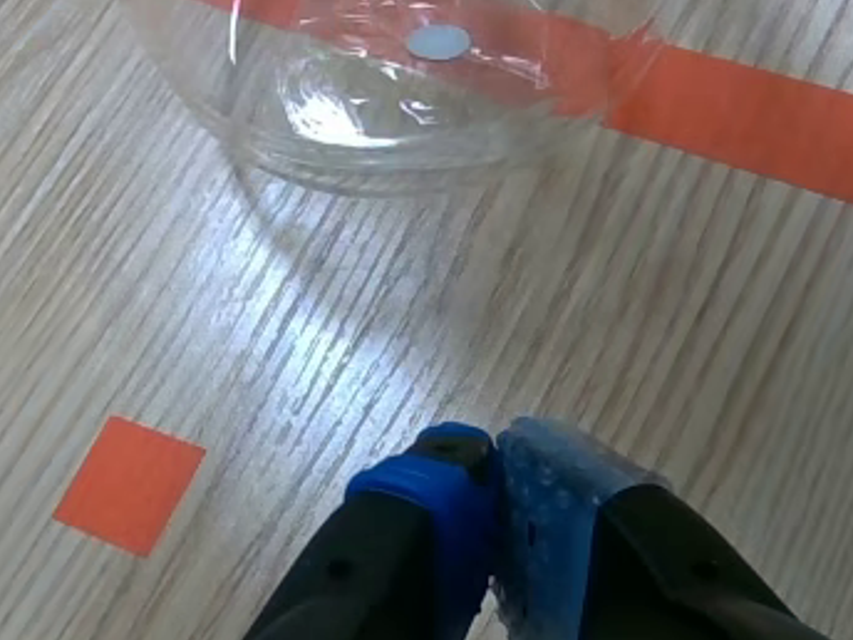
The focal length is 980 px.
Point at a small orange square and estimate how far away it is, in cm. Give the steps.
Location: (127, 482)
Edges: (100, 539), (158, 432)
Apparent span = sqrt((158 - 100)^2 + (539 - 432)^2) = 122 px
Physical span ≈ 2.0 cm
Distance from the camera = focal length * physical span / apparent span = 980 * 2.0 / 122 = 16.1 cm
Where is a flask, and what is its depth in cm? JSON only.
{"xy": [383, 13], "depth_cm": 18.3}
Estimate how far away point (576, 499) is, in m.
0.102
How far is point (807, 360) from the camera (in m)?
0.143
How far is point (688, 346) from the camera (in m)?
0.147
